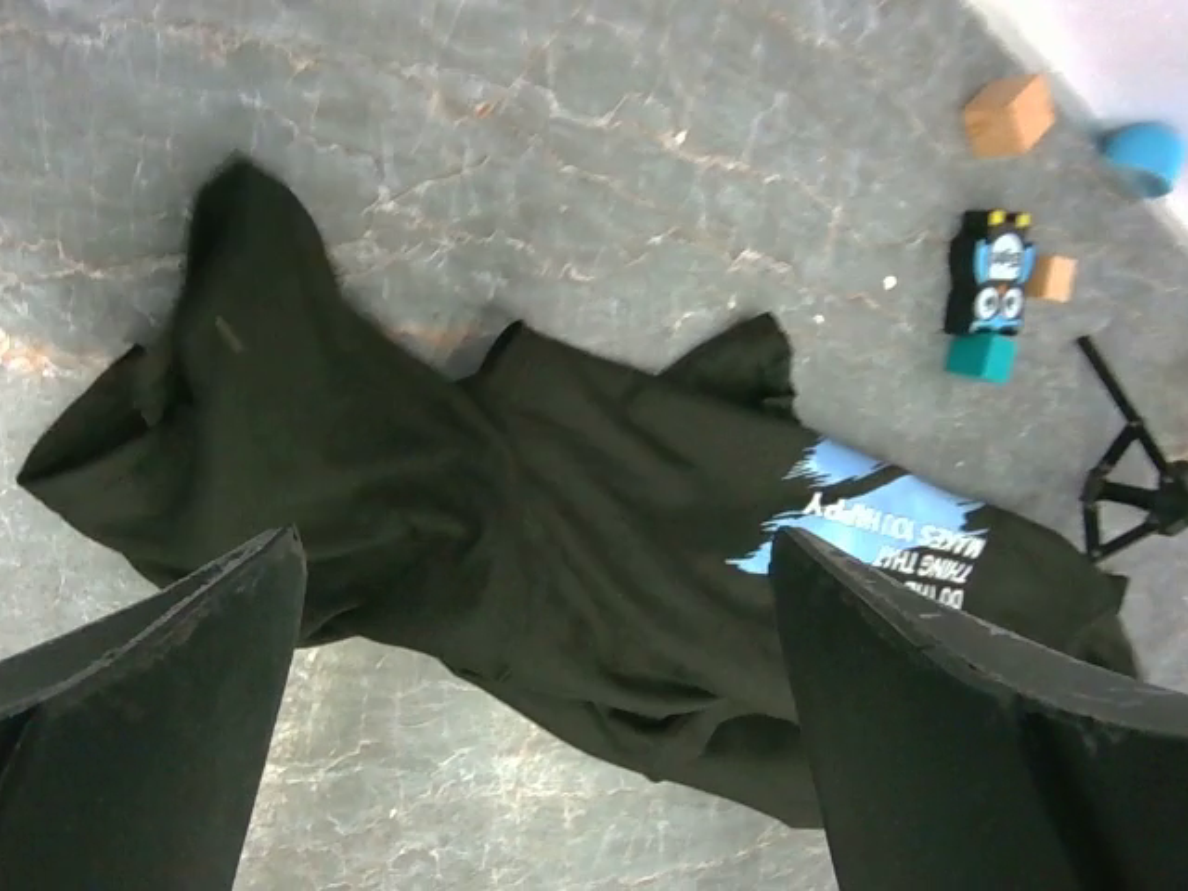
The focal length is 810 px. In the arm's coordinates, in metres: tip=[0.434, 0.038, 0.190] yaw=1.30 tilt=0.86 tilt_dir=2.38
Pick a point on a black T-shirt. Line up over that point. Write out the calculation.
Black T-shirt: at (537, 505)
Going straight down, the gripper lands at: (332, 447)
Gap right in the image ≈ 0.080 m
Gap up in the image ≈ -0.030 m
Image right, in the arm's axes = (cos(yaw), sin(yaw)) = (cos(1.30), sin(1.30)) = (0.267, 0.964)
Image up, in the arm's axes = (-sin(yaw), cos(yaw)) = (-0.964, 0.267)
Move = gap right · image right + gap up · image up = 0.080 · (0.267, 0.964) + (-0.030) · (-0.964, 0.267) = (0.050, 0.069) m
Target = tip + move = (0.434, 0.038) + (0.050, 0.069) = (0.484, 0.107) m
Length of the move = √(0.050² + 0.069²) = 0.085 m
Lined up before the move (within 0.02 m)? 0.085 ≥ 0.02, so no
